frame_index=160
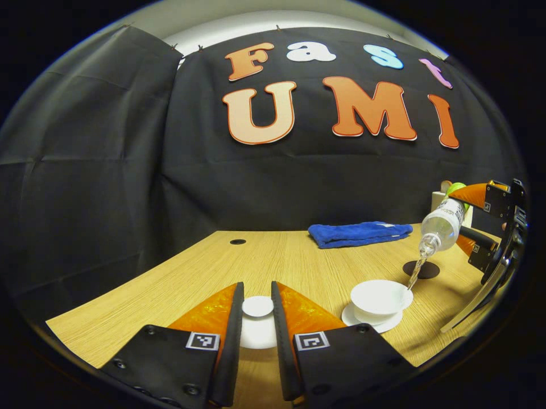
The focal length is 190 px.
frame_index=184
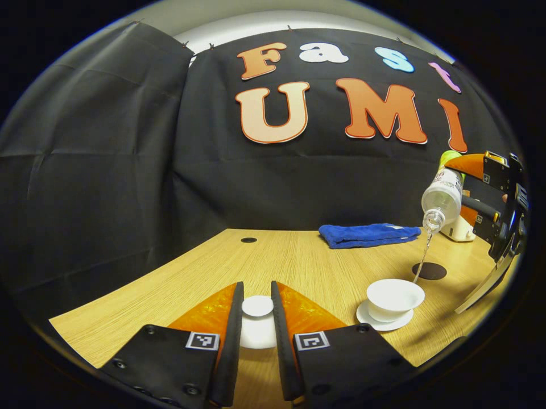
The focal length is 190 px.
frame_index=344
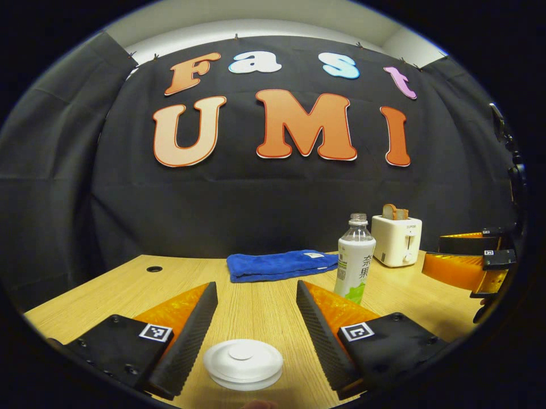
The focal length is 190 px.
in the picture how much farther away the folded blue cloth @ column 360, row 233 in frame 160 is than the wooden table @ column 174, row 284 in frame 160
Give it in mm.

by 247mm

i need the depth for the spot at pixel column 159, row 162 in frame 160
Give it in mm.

The camera is 688mm from the spot at pixel column 159, row 162 in frame 160.

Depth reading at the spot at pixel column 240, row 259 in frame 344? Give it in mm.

It's roughly 547mm from the lens.

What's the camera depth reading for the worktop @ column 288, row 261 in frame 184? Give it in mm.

I'd estimate 459mm.

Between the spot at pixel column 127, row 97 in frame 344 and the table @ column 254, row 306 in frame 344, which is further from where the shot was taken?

The farther one is the spot at pixel column 127, row 97 in frame 344.

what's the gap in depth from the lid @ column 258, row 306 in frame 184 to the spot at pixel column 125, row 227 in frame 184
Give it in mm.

I'd say 316mm.

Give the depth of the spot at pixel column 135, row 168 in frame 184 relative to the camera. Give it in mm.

It's 475mm away.

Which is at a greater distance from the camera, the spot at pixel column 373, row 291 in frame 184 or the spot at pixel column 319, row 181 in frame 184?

The farther one is the spot at pixel column 319, row 181 in frame 184.

